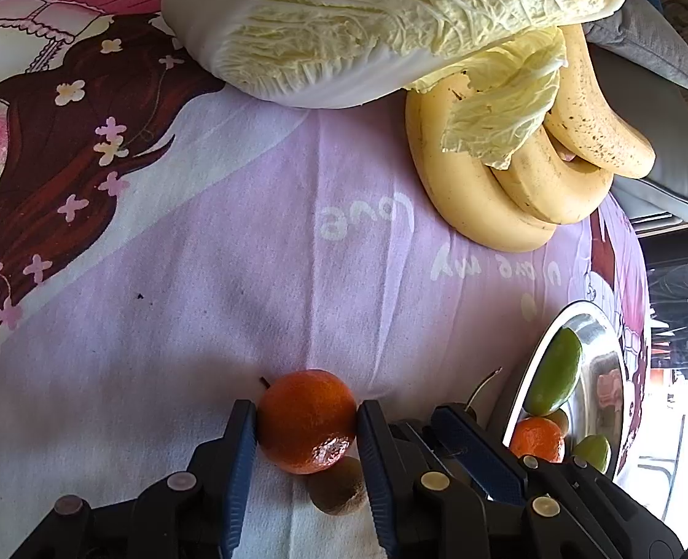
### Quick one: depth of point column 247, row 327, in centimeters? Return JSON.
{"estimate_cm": 13.4}

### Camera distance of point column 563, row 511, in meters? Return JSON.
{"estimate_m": 0.063}

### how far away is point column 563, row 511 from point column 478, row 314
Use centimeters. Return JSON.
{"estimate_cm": 14.8}

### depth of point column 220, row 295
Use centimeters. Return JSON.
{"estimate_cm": 12.9}

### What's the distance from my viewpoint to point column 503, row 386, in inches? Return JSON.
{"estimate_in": 8.3}

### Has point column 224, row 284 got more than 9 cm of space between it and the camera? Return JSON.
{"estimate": true}

